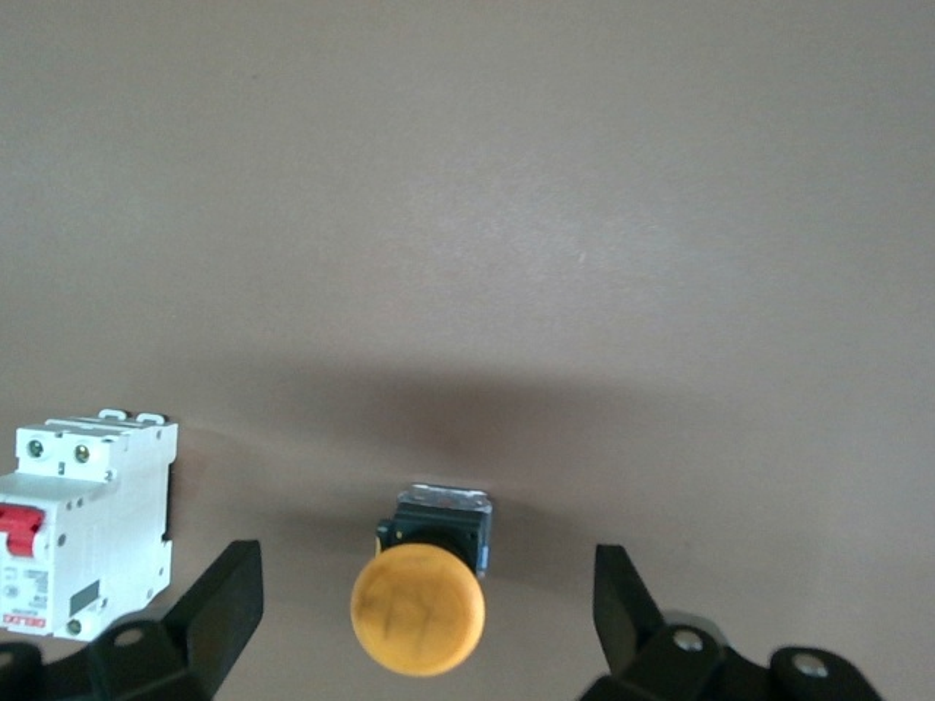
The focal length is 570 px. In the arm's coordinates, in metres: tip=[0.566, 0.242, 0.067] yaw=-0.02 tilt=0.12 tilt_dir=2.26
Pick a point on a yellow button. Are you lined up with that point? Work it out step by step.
Yellow button: at (418, 611)
Where the gripper would land: (434, 557)
Error right in the image ~ -0.004 m
Error up in the image ~ -0.015 m
Image right, in the arm's axes = (cos(yaw), sin(yaw)) = (cos(-0.02), sin(-0.02)) = (1.000, -0.020)
Image up, in the arm's axes = (-sin(yaw), cos(yaw)) = (0.020, 1.000)
Move = error right * image right + error up * image up = -0.004 * (1.000, -0.020) + (-0.015) * (0.020, 1.000) = (-0.004, -0.015) m
New position = tip + move = (0.566, 0.242) + (-0.004, -0.015) = (0.562, 0.227) m
Distance to move = sqrt((-0.004)**2 + (-0.015)**2) = 0.016 m
Lined up (within 0.02 m)? 0.016 < 0.02, so yes
